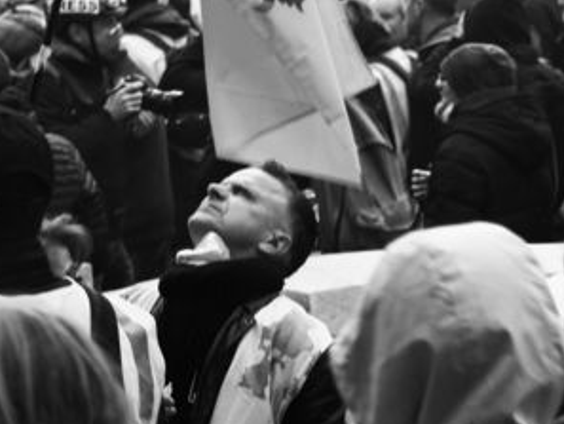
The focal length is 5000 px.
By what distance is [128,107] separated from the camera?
1800 cm

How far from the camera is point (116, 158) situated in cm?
1816

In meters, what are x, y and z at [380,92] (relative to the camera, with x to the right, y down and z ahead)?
(0.39, -0.47, 19.64)

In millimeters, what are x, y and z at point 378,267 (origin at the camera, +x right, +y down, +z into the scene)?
(126, 72, 6509)

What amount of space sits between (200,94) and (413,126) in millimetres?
988

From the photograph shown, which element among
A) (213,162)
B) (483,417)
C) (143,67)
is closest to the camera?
(483,417)

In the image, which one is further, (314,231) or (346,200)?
(346,200)

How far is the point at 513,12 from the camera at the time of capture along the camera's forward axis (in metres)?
20.3

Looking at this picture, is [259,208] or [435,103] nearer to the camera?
[259,208]

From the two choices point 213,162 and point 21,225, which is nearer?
point 21,225

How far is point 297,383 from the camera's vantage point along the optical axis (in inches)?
406

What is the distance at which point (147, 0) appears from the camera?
22253mm

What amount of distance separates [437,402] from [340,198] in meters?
12.7

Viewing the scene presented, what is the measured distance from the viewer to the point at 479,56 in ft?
57.6

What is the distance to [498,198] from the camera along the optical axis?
17.4m

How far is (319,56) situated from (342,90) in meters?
0.42

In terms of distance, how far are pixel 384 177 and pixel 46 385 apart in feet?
43.7

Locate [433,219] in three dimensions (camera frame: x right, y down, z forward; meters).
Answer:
(0.53, 0.03, 17.60)

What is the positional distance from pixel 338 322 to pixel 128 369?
3403 mm

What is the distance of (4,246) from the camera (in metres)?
10.4

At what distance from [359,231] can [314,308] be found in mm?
6018

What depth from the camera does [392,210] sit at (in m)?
19.1

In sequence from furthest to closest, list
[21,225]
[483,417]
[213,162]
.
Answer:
[213,162], [21,225], [483,417]
